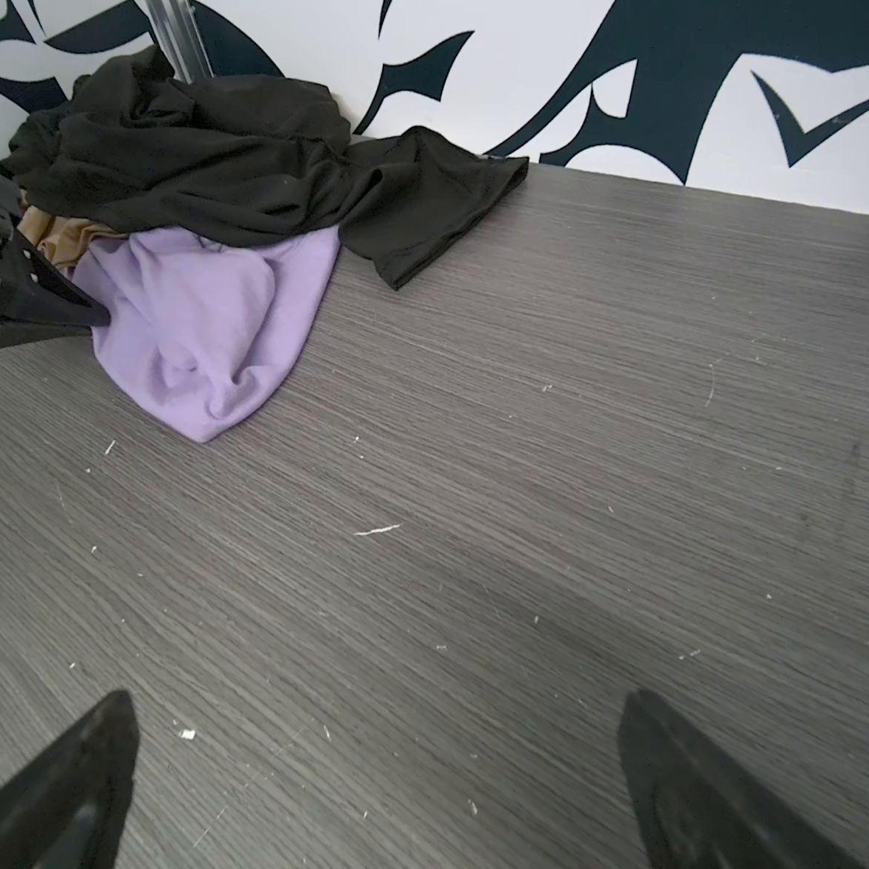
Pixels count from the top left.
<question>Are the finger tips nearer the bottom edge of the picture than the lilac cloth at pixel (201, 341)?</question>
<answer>yes</answer>
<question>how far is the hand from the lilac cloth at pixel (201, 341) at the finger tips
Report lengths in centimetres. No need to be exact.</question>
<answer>25</answer>
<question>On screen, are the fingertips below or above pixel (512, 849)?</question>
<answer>above</answer>
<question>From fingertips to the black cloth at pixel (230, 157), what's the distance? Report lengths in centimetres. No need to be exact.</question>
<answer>41</answer>
